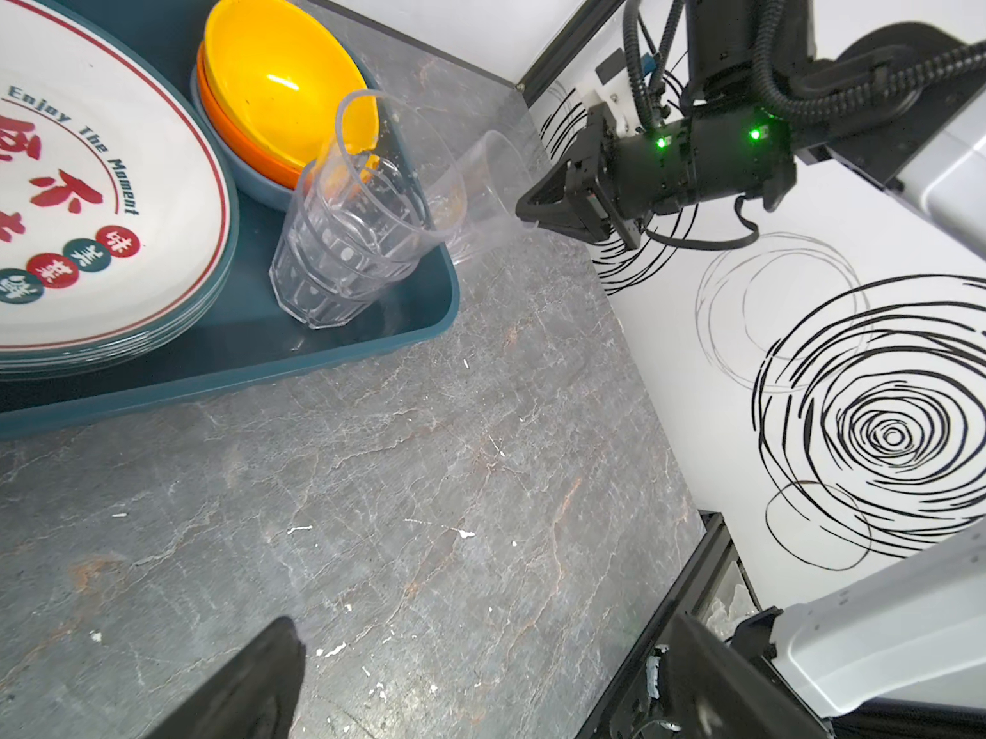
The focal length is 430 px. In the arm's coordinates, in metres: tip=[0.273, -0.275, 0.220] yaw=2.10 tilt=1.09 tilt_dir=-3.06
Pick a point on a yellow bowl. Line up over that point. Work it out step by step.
Yellow bowl: at (280, 70)
Spot straight below the gripper: (238, 628)
Error right in the image ≈ -0.065 m, after correcting for the viewing angle (in raw pixels, the point is right of the landing spot)
Error up in the image ≈ 0.333 m
Image right, in the arm's axes = (cos(yaw), sin(yaw)) = (cos(2.10), sin(2.10)) = (-0.505, 0.863)
Image up, in the arm's axes = (-sin(yaw), cos(yaw)) = (-0.863, -0.505)
Move = error right × image right + error up × image up = -0.065 × (-0.505, 0.863) + 0.333 × (-0.863, -0.505) = (-0.255, -0.224) m
New position = tip + move = (0.273, -0.275) + (-0.255, -0.224) = (0.018, -0.499) m
Distance to move = √((-0.255)² + (-0.224)²) = 0.339 m
Lined up before moving (within 0.02 m)? 0.339 ≥ 0.02, so no
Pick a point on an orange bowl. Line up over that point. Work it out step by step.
Orange bowl: at (284, 174)
Spot straight below the gripper: (238, 628)
Error right in the image ≈ -0.044 m, after correcting for the viewing angle (in raw pixels, the point is right of the landing spot)
Error up in the image ≈ 0.251 m
Image right, in the arm's axes = (cos(yaw), sin(yaw)) = (cos(2.10), sin(2.10)) = (-0.505, 0.863)
Image up, in the arm's axes = (-sin(yaw), cos(yaw)) = (-0.863, -0.505)
Move = error right × image right + error up × image up = -0.044 × (-0.505, 0.863) + 0.251 × (-0.863, -0.505) = (-0.194, -0.165) m
New position = tip + move = (0.273, -0.275) + (-0.194, -0.165) = (0.079, -0.440) m
Distance to move = √((-0.194)² + (-0.165)²) = 0.255 m
Lined up before moving (within 0.02 m)? 0.255 ≥ 0.02, so no
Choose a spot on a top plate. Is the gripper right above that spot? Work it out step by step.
Top plate: at (54, 190)
Spot straight below the gripper: (238, 628)
Error right in the image ≈ -0.140 m
Error up in the image ≈ 0.193 m
Image right, in the arm's axes = (cos(yaw), sin(yaw)) = (cos(2.10), sin(2.10)) = (-0.505, 0.863)
Image up, in the arm's axes = (-sin(yaw), cos(yaw)) = (-0.863, -0.505)
Move = error right × image right + error up × image up = -0.140 × (-0.505, 0.863) + 0.193 × (-0.863, -0.505) = (-0.096, -0.218) m
New position = tip + move = (0.273, -0.275) + (-0.096, -0.218) = (0.177, -0.493) m
Distance to move = √((-0.096)² + (-0.218)²) = 0.238 m
Lined up (within 0.02 m)? 0.238 ≥ 0.02, so no
